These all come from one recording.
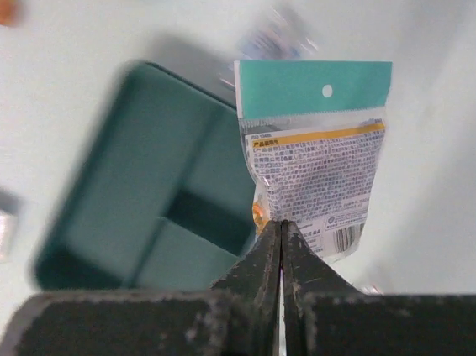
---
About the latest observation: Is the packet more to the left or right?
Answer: right
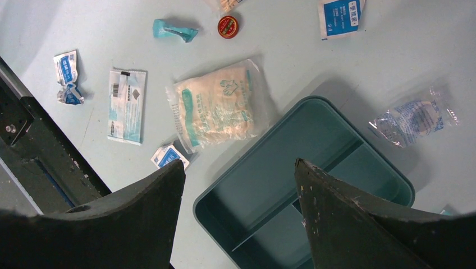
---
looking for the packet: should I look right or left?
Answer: left
